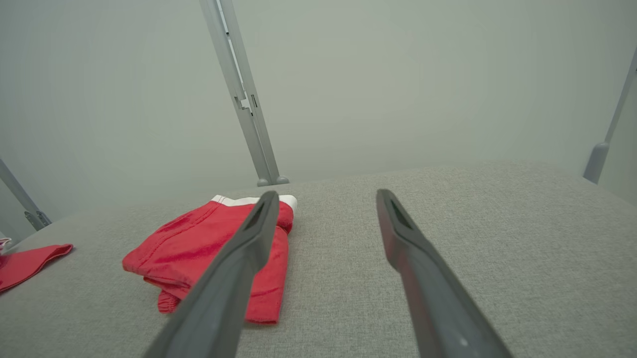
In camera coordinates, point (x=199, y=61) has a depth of 65.8 cm.
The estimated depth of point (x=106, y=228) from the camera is 42.9 cm.
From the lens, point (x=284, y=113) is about 70.3 cm away.
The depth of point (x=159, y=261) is 23.9 cm.
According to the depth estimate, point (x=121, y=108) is 73.3 cm from the camera.
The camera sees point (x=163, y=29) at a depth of 62.5 cm.
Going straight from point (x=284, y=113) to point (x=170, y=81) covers 33.6 cm.
